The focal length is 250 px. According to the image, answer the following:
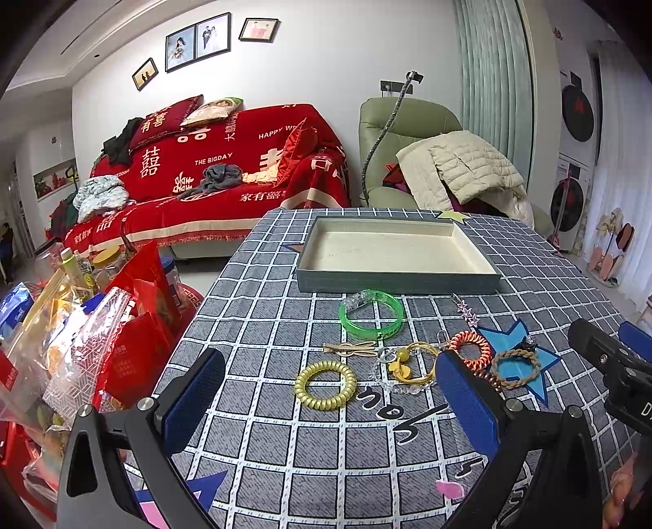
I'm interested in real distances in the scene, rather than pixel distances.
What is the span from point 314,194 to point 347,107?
108.5 centimetres

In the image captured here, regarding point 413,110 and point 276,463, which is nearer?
point 276,463

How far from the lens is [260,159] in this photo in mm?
1513

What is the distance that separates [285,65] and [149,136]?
1.214m

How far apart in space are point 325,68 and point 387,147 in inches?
37.11

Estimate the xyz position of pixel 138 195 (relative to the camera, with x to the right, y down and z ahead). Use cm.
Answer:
(-158.3, -69.2, 156.7)

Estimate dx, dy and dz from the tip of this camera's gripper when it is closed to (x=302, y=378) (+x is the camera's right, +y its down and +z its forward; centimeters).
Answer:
(-2.4, 5.7, 8.7)

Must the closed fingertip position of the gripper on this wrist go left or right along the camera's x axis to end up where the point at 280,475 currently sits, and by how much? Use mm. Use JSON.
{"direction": "left", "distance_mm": 36}

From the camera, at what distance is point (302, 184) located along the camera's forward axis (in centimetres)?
104.6

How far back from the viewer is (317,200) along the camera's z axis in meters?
1.062

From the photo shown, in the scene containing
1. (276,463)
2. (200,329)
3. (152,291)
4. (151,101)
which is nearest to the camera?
(276,463)

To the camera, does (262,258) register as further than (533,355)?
Yes

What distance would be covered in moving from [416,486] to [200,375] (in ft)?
0.556

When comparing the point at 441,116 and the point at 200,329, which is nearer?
the point at 200,329

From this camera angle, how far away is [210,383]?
3.45 inches

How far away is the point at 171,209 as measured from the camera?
118.8 centimetres

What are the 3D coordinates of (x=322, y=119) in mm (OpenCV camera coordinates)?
(-46, -1132, 1531)

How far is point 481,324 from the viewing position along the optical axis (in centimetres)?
27.0

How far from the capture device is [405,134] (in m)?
1.276

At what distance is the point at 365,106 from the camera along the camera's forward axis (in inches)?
48.40

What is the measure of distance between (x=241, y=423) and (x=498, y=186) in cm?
95.7

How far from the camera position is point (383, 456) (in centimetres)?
15.5

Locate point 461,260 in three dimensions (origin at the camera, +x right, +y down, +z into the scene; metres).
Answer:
(0.234, -0.033, 0.403)

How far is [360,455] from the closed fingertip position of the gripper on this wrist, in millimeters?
108

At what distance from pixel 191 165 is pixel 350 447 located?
1.969 m

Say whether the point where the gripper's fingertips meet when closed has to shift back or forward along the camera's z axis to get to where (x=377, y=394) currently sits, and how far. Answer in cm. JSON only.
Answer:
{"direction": "forward", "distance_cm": 7.5}

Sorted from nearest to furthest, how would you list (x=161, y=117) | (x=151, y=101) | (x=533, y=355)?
(x=533, y=355)
(x=161, y=117)
(x=151, y=101)
